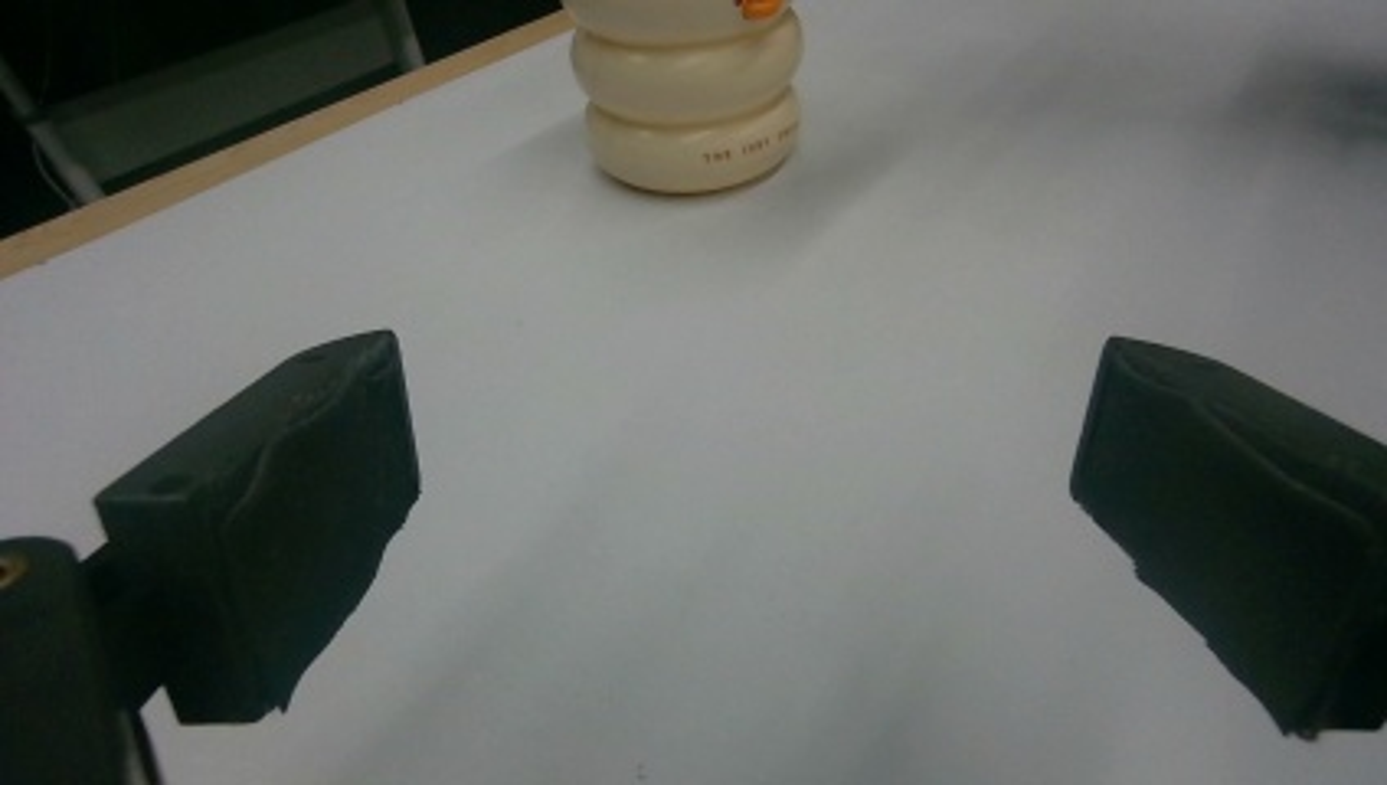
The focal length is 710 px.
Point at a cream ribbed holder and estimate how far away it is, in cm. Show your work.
Pixel: (688, 96)
Edge pixels: (590, 98), (796, 98)
Size in pixels = 796 - 590 = 206 px
True size ~ 9.1 cm
Depth = focal length * true size / size in pixels = 710 * 9.1 / 206 = 31.4 cm
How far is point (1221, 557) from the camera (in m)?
0.07
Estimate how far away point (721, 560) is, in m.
0.19
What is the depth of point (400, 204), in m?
0.34
